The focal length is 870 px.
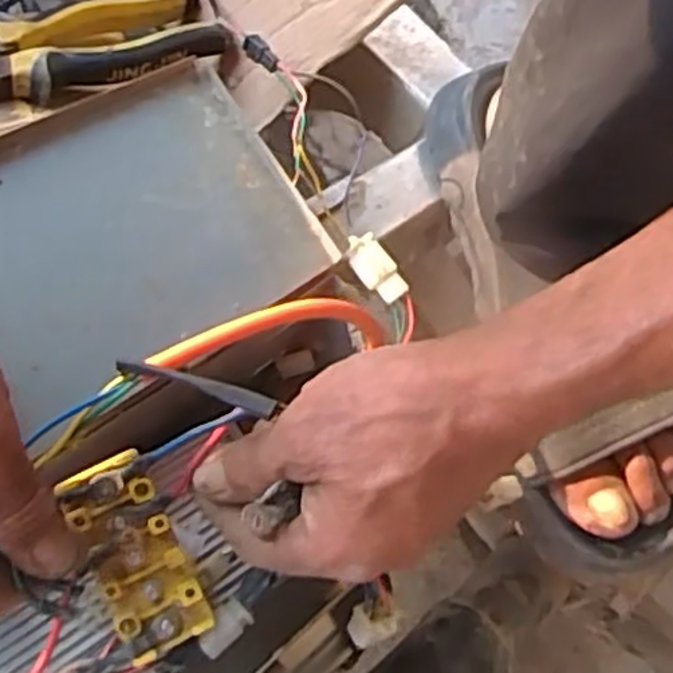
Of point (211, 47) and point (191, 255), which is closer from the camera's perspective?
point (191, 255)

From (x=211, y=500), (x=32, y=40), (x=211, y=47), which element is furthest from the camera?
(x=211, y=47)

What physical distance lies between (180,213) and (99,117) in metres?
0.060

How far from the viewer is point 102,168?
398mm

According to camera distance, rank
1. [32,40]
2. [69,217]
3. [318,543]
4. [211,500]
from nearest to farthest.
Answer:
[318,543]
[211,500]
[69,217]
[32,40]

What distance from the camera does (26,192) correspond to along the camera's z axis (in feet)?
1.250

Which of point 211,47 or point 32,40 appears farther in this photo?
point 211,47

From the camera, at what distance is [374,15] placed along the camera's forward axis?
49.6 cm

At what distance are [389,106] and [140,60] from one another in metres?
0.154

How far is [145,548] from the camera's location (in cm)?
35.5

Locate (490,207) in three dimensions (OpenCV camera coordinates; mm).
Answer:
(68, -58, 388)

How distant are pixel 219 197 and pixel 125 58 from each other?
104 mm

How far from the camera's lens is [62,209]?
0.386m

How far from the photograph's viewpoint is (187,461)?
36.9 cm

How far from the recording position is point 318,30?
49.8 cm

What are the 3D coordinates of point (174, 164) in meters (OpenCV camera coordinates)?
(-0.079, -0.084, 0.418)

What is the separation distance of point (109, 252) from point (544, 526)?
0.819ft

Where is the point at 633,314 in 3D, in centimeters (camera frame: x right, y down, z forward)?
(8.9, -0.7, 26.6)

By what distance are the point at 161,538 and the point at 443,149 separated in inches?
10.42

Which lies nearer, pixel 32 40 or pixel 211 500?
pixel 211 500

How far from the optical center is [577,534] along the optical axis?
43.4 cm

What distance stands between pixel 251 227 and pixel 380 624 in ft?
0.636

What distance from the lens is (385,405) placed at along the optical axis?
29.4 cm
